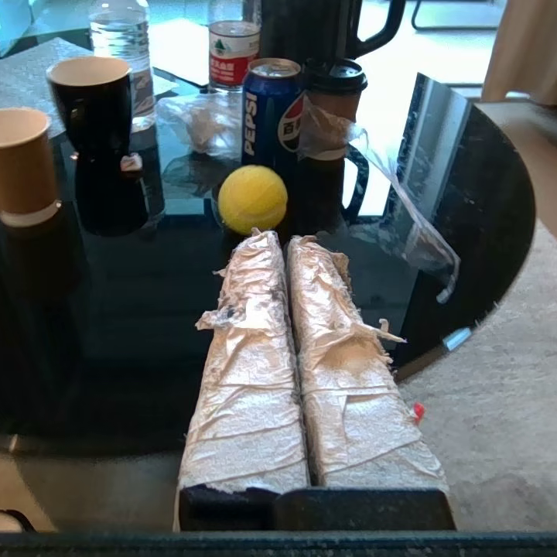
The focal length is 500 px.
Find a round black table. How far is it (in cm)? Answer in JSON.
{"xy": [485, 194], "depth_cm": 56.0}
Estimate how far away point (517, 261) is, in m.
0.469
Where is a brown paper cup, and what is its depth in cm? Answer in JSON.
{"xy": [11, 165], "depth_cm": 44.9}
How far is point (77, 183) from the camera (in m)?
0.560
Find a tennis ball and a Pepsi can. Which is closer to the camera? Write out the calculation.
Tennis ball: at (252, 199), depth ≈ 46.0 cm
Pepsi can: at (271, 117), depth ≈ 52.4 cm
Depths: 46.0 < 52.4
Closer to the camera: tennis ball
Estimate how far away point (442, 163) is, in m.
0.614
